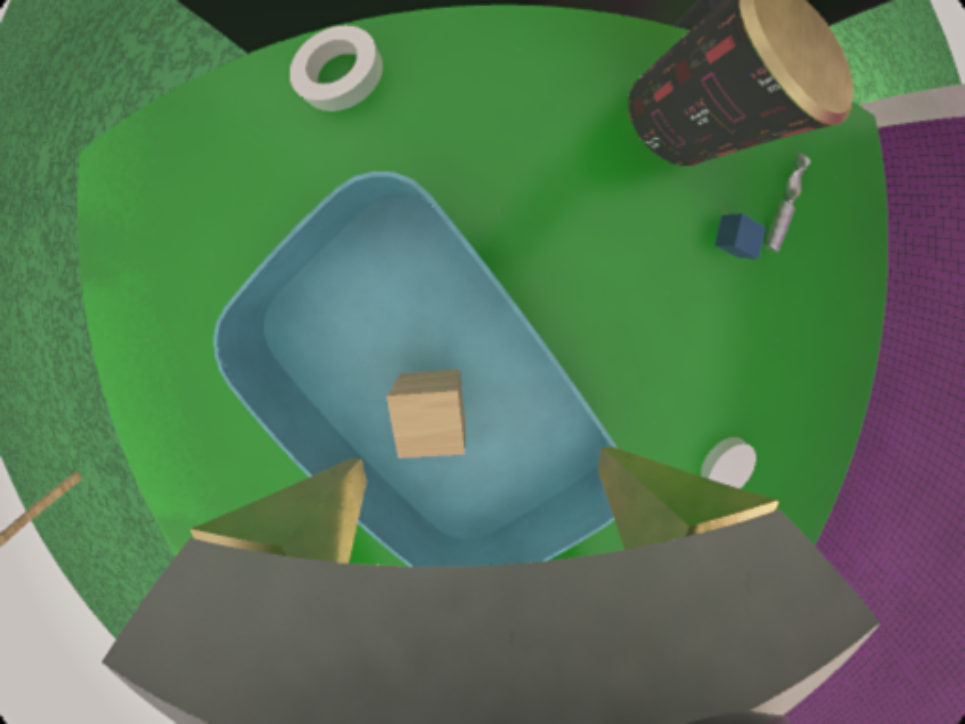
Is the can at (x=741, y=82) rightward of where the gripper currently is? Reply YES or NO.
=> YES
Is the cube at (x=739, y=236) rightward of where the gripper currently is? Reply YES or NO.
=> YES
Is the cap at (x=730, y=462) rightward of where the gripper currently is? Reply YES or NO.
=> YES
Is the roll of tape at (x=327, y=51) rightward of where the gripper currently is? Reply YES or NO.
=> NO
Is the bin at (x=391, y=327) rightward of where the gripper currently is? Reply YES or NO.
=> NO
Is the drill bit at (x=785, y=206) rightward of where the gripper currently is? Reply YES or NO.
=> YES
